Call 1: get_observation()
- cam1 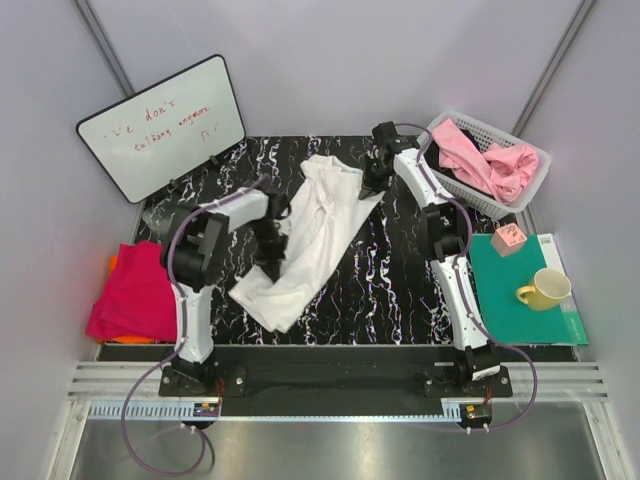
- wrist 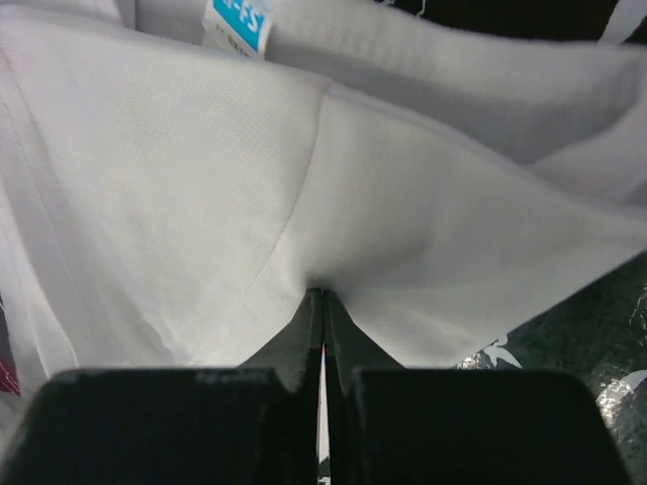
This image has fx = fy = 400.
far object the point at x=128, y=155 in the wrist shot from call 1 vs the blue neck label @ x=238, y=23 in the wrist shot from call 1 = point at x=128, y=155 in the wrist shot from call 1
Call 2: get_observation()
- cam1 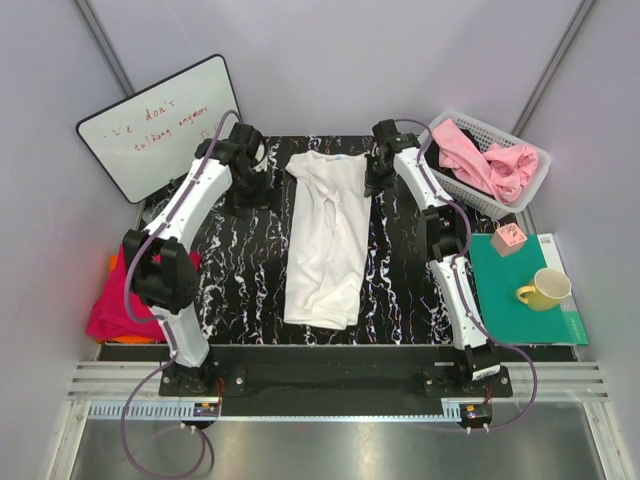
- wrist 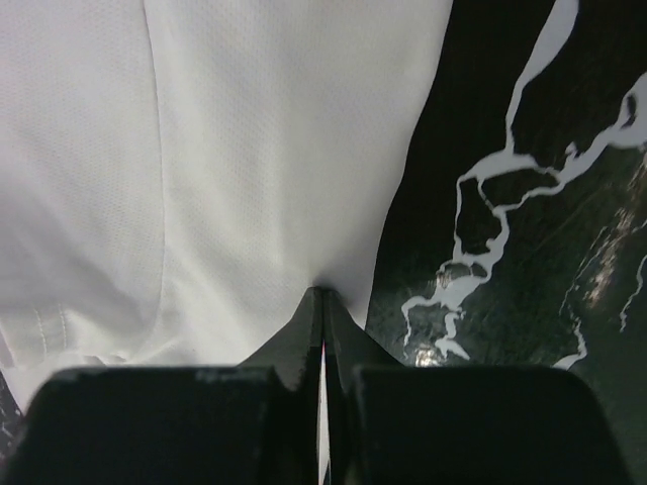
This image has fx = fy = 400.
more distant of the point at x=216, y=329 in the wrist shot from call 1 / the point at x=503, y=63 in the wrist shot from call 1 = point at x=216, y=329 in the wrist shot from call 1
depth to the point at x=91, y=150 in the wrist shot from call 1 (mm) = 140
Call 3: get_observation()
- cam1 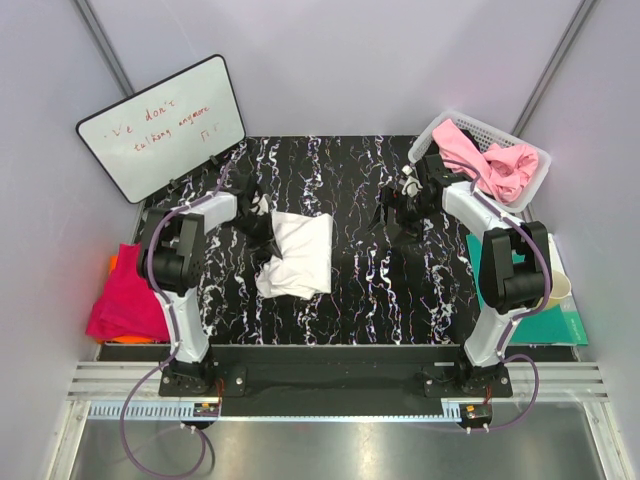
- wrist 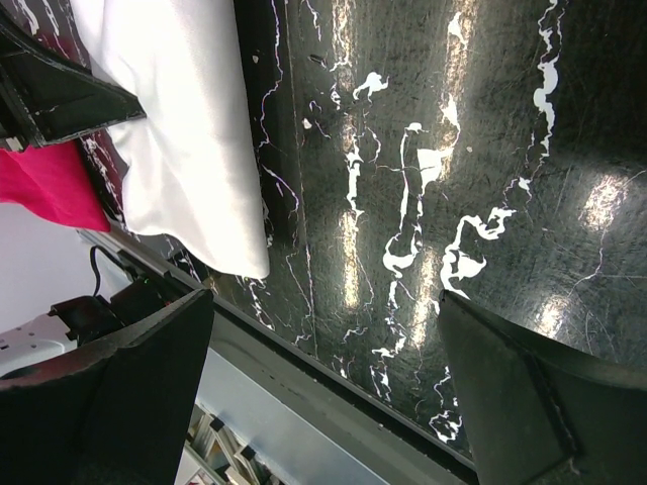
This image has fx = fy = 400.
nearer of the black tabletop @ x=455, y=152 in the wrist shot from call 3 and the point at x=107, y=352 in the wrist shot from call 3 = point at x=107, y=352 in the wrist shot from call 3
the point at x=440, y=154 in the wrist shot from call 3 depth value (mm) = 192
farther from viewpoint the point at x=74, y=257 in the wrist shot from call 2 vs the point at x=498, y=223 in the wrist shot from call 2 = point at x=74, y=257 in the wrist shot from call 2
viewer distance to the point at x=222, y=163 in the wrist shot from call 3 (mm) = 245
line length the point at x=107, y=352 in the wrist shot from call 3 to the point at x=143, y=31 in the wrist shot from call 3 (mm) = 206
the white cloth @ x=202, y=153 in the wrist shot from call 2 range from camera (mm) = 129
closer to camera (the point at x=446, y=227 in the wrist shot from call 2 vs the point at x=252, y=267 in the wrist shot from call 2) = point at x=446, y=227 in the wrist shot from call 2
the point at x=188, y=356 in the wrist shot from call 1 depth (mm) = 189
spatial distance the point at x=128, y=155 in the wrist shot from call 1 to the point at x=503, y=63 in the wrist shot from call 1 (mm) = 118
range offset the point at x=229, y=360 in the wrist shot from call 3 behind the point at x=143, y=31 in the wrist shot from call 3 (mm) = 375
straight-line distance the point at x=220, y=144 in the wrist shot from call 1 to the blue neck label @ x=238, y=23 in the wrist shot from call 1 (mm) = 34
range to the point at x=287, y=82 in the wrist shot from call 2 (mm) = 110
